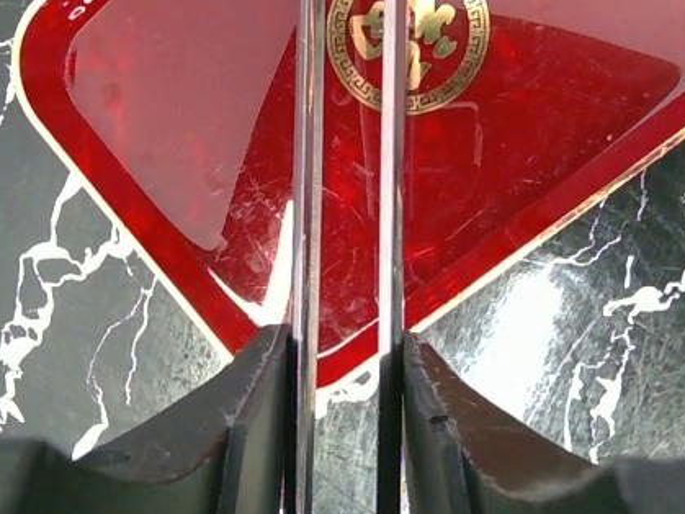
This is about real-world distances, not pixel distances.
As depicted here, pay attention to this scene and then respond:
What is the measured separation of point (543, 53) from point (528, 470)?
0.175 metres

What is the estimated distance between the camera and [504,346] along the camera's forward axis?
0.770 ft

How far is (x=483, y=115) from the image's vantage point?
21.8 cm

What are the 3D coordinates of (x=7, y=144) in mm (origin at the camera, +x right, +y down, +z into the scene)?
(-130, -44, 249)

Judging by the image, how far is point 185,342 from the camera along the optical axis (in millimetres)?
253

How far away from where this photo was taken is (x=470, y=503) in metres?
0.062

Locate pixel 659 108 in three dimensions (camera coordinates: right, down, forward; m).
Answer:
(0.105, -0.049, 0.208)

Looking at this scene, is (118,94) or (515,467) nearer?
(515,467)

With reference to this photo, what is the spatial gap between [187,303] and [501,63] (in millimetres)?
137

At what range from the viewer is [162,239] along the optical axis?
23.5 cm

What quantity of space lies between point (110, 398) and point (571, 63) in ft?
0.713

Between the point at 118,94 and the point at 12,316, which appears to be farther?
the point at 12,316

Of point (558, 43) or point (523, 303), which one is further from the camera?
point (523, 303)

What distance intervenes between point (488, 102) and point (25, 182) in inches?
7.03

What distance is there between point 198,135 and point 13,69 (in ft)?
0.213

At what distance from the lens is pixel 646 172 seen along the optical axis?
0.217 m

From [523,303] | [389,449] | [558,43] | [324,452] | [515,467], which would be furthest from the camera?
[324,452]

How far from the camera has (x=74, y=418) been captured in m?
0.267

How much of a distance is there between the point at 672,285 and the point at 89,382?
0.229 m

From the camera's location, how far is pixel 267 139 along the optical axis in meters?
0.232

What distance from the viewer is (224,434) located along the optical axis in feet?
0.276

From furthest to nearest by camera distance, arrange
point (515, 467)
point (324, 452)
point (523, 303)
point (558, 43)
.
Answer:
point (324, 452), point (523, 303), point (558, 43), point (515, 467)

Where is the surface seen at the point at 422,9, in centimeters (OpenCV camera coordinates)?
(2.7, -8.4, 21.6)
